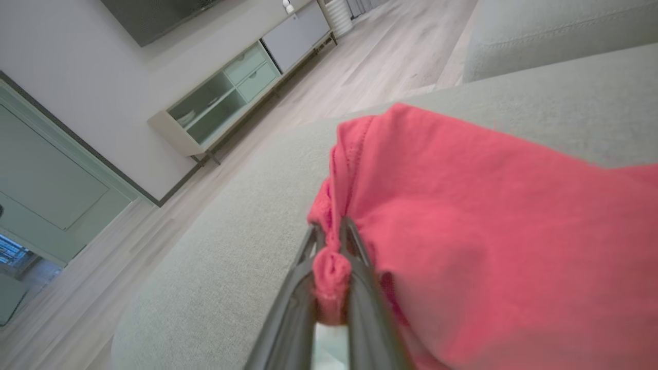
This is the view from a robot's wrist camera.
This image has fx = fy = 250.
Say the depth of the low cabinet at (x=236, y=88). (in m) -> roughly 1.97 metres
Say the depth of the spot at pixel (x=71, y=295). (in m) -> roughly 1.71 metres
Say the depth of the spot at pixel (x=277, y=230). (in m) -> roughly 0.26 metres
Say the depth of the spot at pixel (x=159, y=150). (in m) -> roughly 1.93 metres
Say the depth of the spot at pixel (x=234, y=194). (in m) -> roughly 0.41 metres
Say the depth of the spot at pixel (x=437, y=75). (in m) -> roughly 1.14 metres
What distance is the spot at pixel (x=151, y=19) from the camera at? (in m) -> roughly 1.73 metres
